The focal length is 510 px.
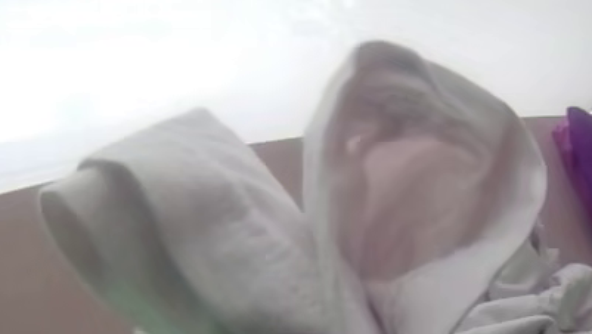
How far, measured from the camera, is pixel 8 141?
1.737 ft

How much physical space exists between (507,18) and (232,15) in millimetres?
427

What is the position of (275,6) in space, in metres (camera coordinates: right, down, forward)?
(-0.028, -0.187, 0.574)

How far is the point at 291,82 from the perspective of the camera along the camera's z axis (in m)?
0.67

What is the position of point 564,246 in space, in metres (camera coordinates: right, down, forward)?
(0.263, 0.071, 0.447)

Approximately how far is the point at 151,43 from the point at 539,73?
26.71 inches

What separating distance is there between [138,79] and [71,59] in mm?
86

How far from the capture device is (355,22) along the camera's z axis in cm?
63.9

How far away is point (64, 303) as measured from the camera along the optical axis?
28.9cm

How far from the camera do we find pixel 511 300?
0.33 m

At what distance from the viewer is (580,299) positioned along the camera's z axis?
0.34 meters

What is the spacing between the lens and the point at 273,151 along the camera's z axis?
0.42m

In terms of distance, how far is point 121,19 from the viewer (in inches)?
19.72

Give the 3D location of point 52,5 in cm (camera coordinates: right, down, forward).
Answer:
(-24.3, -16.9, 45.0)

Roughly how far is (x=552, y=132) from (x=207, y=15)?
1.391 feet

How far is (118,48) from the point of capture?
52.3cm
